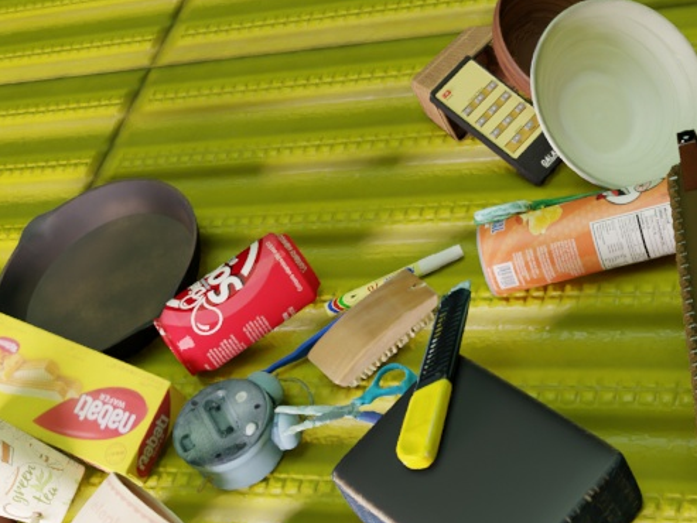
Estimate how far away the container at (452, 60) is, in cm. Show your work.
Opposite edges: (489, 26), (438, 127)
Real span parallel to the image plane ≈ 11.0 cm
Span in the image = √((489 - 438)² + (127 - 26)²) = 113 px
Focal length ≈ 1300 px
Depth = focal length × real span / span in the image = 1300 × 11.0 / 113 = 126.5 cm
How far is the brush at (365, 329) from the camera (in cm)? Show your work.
Opposite edges: (323, 375), (427, 284)
Real span parallel to the image plane ≈ 11.9 cm
Span in the image = √((427 - 323)² + (375 - 284)²) = 138 px
Depth = focal length × real span / span in the image = 1300 × 11.9 / 138 = 112.1 cm
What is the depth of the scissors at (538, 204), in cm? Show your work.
Opposite edges: (473, 221), (607, 190)
Real span parallel to the image plane ≈ 11.8 cm
Span in the image = √((607 - 473)² + (221 - 190)²) = 138 px
Depth = focal length × real span / span in the image = 1300 × 11.8 / 138 = 111.2 cm
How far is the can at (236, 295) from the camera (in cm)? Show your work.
Opposite edges: (170, 350), (304, 256)
Real span parallel to the image plane ≈ 14.8 cm
Span in the image = √((304 - 170)² + (350 - 256)²) = 164 px
Depth = focal length × real span / span in the image = 1300 × 14.8 / 164 = 117.3 cm
